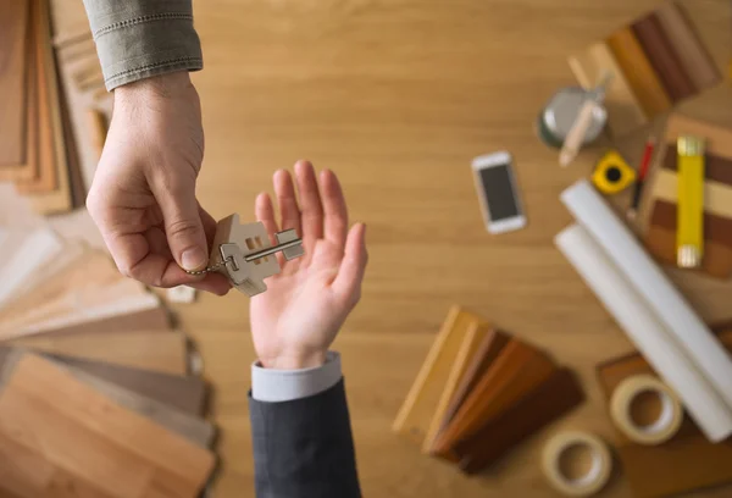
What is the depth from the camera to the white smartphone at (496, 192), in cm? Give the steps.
Edge pixels: (489, 153), (509, 231)
True span parallel to the image plane ≈ 13.1 cm
Span in the image = √((509 - 489)² + (231 - 153)²) = 81 px
Focal length ≈ 550 px
Depth = focal length × true span / span in the image = 550 × 13.1 / 81 = 89.0 cm
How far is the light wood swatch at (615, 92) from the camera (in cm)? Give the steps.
Edge pixels: (585, 49), (630, 132)
True span parallel to the image plane ≈ 15.6 cm
Span in the image = √((630 - 585)² + (132 - 49)²) = 94 px
Depth = focal length × true span / span in the image = 550 × 15.6 / 94 = 91.3 cm
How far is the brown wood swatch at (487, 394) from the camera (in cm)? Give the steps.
Edge pixels: (538, 348), (446, 459)
True span parallel to the image plane ≈ 22.3 cm
Span in the image = √((538 - 446)² + (459 - 348)²) = 144 px
Depth = focal length × true span / span in the image = 550 × 22.3 / 144 = 85.2 cm
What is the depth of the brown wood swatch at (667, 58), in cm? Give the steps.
Edge pixels: (641, 18), (685, 98)
True span parallel to the image plane ≈ 15.1 cm
Span in the image = √((685 - 641)² + (98 - 18)²) = 91 px
Depth = focal length × true span / span in the image = 550 × 15.1 / 91 = 91.3 cm
